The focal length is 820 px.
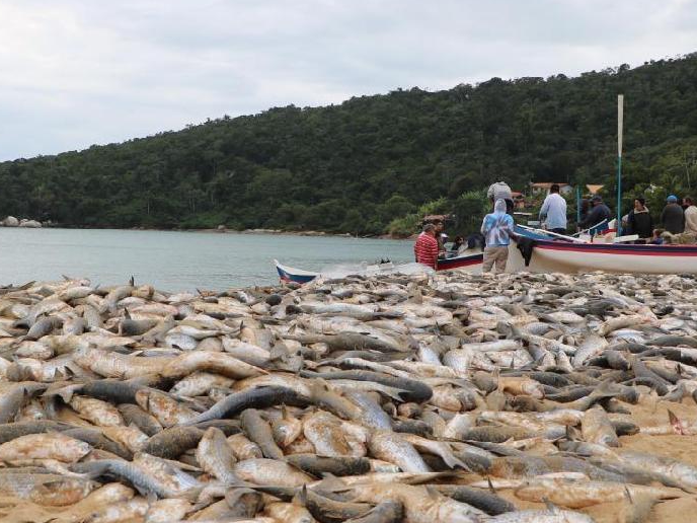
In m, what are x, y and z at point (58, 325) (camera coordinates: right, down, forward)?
(-2.93, 0.65, 8.07)

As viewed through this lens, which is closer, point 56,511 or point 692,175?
point 56,511

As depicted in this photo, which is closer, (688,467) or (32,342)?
(688,467)

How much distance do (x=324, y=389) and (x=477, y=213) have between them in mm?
64519

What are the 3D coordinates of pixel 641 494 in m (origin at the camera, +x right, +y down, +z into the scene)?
(1.64, 1.31, 4.75)

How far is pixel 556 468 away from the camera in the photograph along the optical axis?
5116 millimetres

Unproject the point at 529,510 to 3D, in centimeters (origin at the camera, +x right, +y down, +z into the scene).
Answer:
(96, 133, 447)

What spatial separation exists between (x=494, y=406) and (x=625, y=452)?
1.11m

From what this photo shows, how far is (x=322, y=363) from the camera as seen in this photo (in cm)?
699

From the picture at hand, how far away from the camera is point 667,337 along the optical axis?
30.7 feet

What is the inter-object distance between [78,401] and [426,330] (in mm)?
4271

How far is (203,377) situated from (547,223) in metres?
15.7

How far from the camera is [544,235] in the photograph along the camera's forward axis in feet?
63.9

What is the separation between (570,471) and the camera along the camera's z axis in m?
5.09

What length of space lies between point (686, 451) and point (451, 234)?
65.1 meters

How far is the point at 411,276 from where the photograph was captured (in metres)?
15.7

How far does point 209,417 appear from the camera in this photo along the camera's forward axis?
5.49 metres

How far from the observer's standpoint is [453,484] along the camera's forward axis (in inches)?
189

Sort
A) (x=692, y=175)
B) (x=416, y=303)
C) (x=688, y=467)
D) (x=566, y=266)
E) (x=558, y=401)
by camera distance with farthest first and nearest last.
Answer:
1. (x=692, y=175)
2. (x=566, y=266)
3. (x=416, y=303)
4. (x=558, y=401)
5. (x=688, y=467)

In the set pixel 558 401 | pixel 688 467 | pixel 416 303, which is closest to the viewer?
pixel 688 467

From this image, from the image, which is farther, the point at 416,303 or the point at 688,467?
the point at 416,303

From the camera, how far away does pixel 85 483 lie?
461cm

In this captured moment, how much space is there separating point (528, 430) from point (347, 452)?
1481mm
